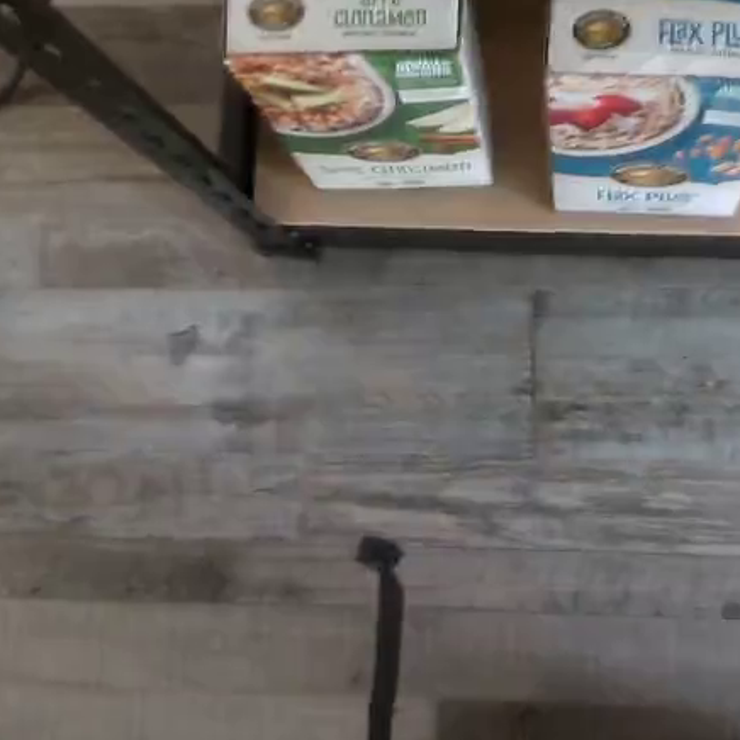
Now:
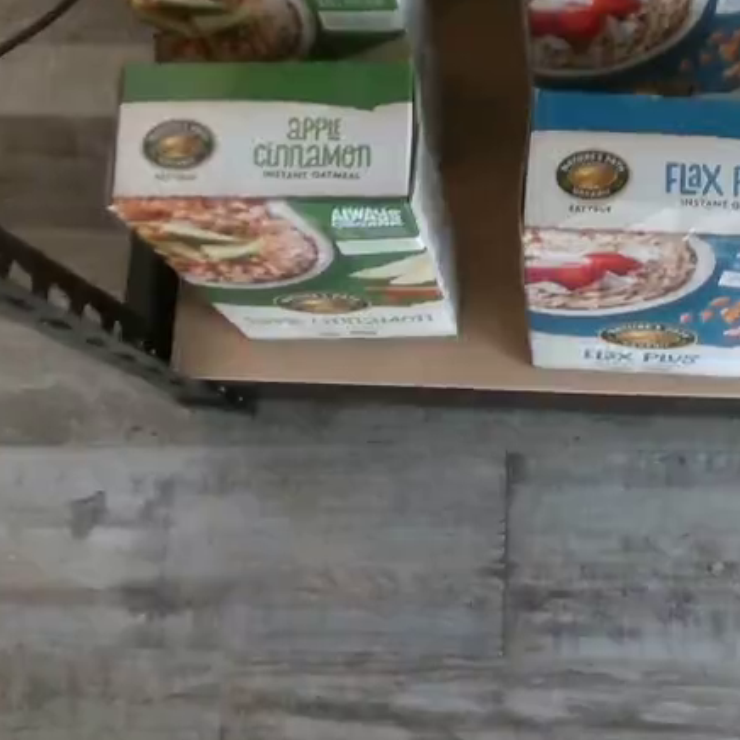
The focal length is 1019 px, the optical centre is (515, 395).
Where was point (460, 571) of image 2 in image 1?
[495, 389]
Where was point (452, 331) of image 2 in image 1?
[486, 181]
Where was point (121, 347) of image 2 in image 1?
[223, 186]
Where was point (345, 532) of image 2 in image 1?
[398, 358]
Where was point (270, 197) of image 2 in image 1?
[349, 51]
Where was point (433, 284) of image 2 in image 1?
[473, 132]
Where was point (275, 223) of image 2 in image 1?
[352, 73]
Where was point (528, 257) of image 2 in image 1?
[550, 99]
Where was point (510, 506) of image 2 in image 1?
[536, 336]
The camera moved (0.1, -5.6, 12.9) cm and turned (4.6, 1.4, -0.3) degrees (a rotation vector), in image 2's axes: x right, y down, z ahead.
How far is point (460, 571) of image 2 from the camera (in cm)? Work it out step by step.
Match in image 1: (495, 389)
Lens distortion: small
Without the rotation = (495, 389) rotated by (-4.6, -1.4, 0.3) degrees = (470, 471)
Disparity in y = 471 - 571 = -100 px
Pixels from centre = 471 - 395 = 76 px
Depth = (focal length * move down - pixels from centre * move ahead) / disparity = (1019 * (-5.6) - 76 * 12.9) / (-100) = (-5706.4 - 980.4) / (-100) = -6686.8 / (-100) = 66.9 cm
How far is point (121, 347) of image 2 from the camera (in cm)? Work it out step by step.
Match in image 1: (223, 186)
Lens distortion: small
Without the rotation = (223, 186) rotated by (-4.6, -1.4, 0.3) degrees = (201, 267)
Disparity in x = 201 - 121 = 80 px
Pixels from centre = 201 - 515 = -314 px
Depth = (focal length * move right - pixels from centre * move ahead) / disparity = (1019 * 0.1 - (-314) * 12.9) / 80 = (101.9 - (-4050.6)) / 80 = 4152.5 / 80 = 51.9 cm
